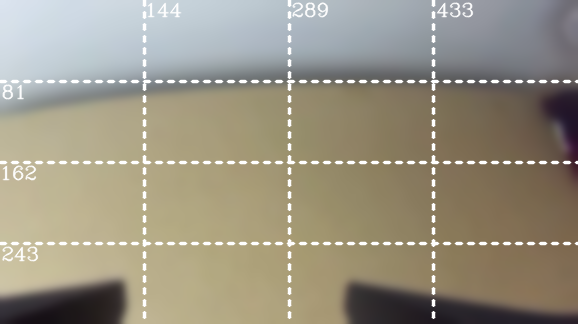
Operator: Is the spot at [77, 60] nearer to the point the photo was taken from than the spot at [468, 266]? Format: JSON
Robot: {"value": false}
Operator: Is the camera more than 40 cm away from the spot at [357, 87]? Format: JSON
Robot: {"value": true}
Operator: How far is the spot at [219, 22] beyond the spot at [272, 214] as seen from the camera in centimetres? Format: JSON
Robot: {"value_cm": 14.2}
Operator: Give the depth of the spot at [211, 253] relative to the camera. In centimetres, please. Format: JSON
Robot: {"value_cm": 34.9}
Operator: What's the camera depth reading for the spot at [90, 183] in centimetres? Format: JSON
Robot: {"value_cm": 36.7}
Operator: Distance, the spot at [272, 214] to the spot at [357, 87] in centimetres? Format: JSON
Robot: {"value_cm": 26.3}
